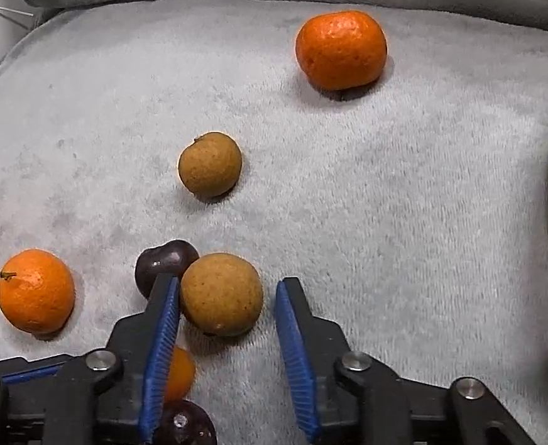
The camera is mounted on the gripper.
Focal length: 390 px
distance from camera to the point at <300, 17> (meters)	0.20
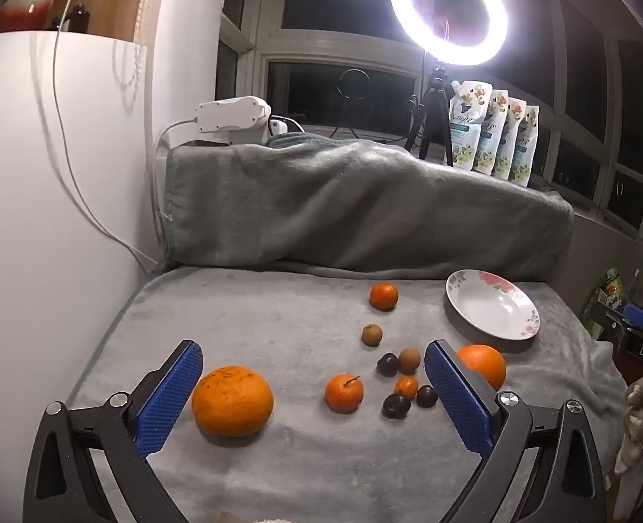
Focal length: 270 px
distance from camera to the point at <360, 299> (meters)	0.39
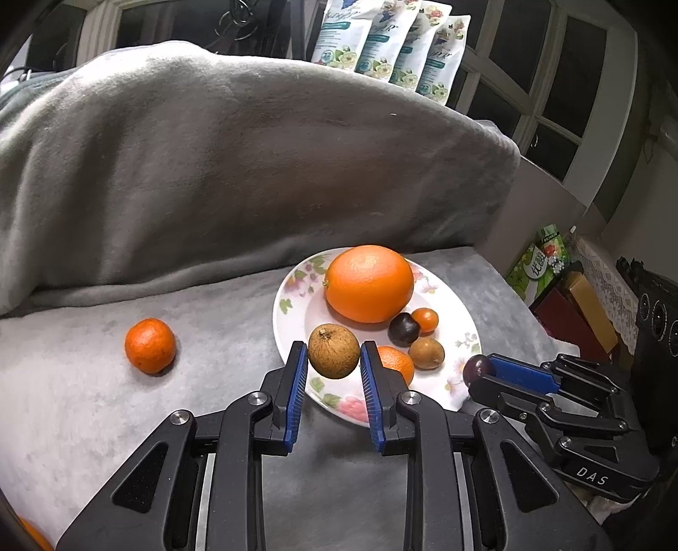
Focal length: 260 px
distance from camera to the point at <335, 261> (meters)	0.21
